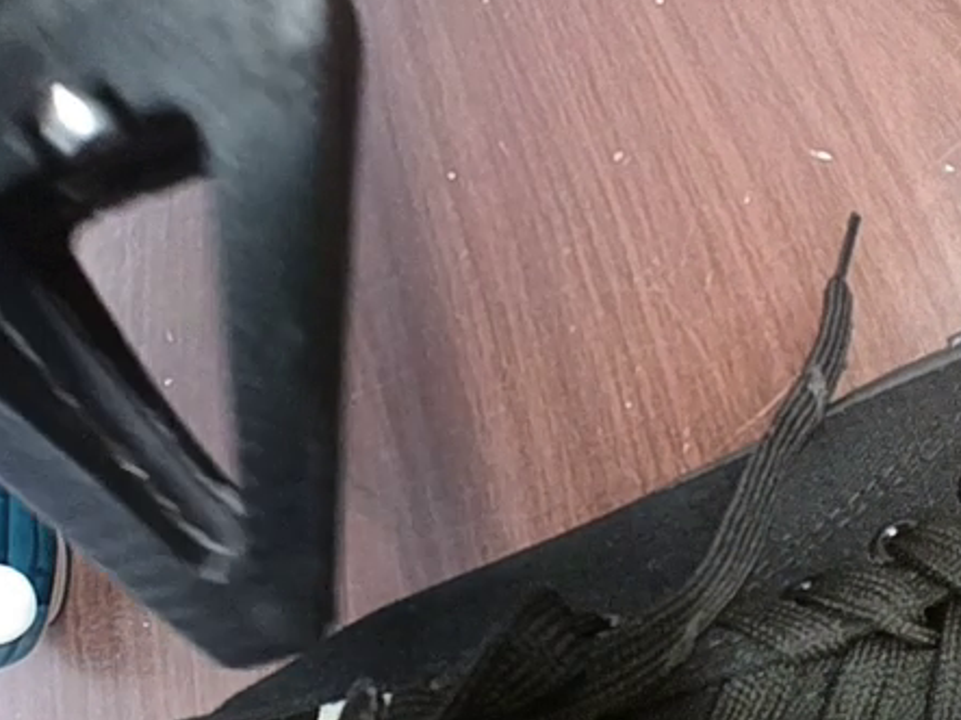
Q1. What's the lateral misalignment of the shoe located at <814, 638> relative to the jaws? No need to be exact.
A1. Maybe 2 in to the right.

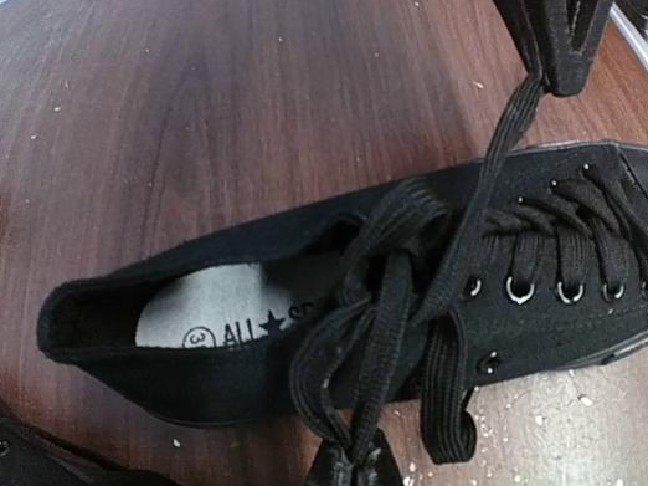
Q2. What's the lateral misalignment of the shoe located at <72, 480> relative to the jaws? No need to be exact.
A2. Maybe 4 in to the left.

